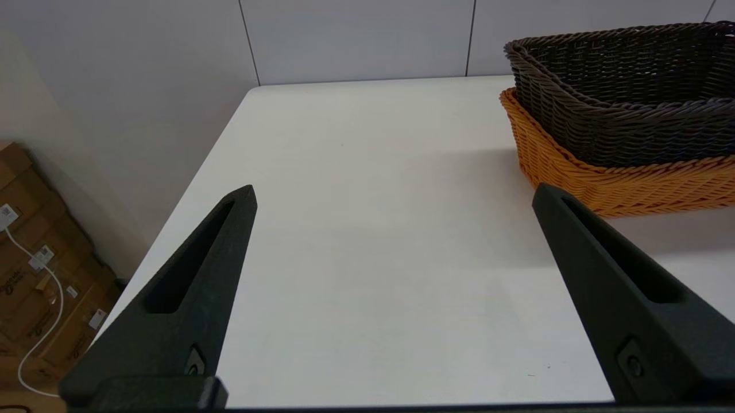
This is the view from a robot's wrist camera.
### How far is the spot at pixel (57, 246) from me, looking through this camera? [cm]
95.1

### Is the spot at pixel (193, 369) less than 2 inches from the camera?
No

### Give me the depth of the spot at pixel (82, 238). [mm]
1030

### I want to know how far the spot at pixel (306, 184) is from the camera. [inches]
18.3

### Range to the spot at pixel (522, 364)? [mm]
285

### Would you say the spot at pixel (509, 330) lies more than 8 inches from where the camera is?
Yes

